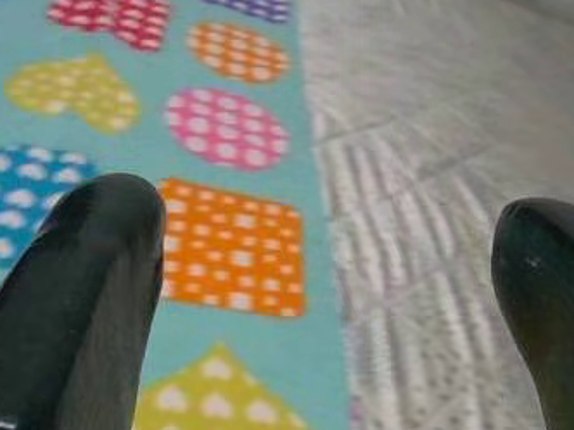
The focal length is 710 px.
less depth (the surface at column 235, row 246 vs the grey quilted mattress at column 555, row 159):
surface at column 235, row 246
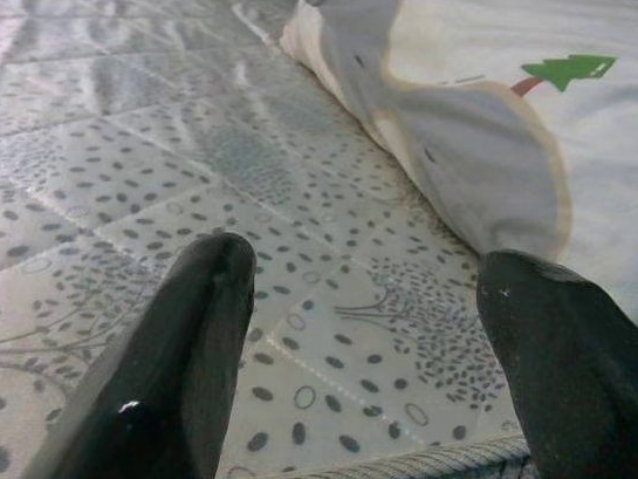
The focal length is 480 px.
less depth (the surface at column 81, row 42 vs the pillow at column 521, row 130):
pillow at column 521, row 130
